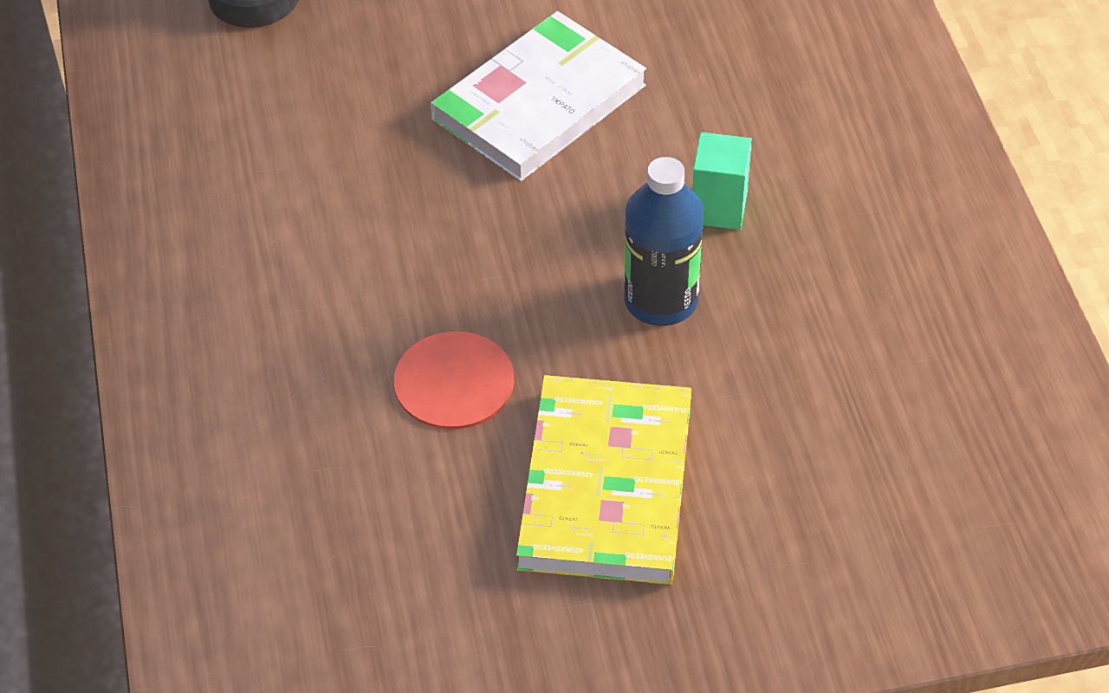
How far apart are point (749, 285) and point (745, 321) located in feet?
0.14

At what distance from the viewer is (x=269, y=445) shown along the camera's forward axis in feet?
5.85

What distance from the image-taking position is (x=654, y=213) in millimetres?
1764

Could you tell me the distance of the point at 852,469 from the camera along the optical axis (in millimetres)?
1760

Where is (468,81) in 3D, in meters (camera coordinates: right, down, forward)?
(-0.081, -0.249, 2.016)

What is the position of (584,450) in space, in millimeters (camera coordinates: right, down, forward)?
(24, 85, 1749)

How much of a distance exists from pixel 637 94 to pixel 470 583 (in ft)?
1.85

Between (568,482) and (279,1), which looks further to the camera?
(279,1)

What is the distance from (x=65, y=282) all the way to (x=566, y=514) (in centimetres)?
103.4

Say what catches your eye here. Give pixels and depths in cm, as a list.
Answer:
- block (722, 178): 187.8 cm

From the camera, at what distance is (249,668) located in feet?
5.42

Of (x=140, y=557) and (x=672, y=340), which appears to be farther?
(x=672, y=340)

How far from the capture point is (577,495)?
1.72 metres

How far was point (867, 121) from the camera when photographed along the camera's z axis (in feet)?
6.59

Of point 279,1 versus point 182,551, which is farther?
point 279,1

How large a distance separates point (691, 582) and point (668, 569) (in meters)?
0.03

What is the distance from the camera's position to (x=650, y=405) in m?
1.78

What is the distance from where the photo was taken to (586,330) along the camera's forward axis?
185.5 centimetres
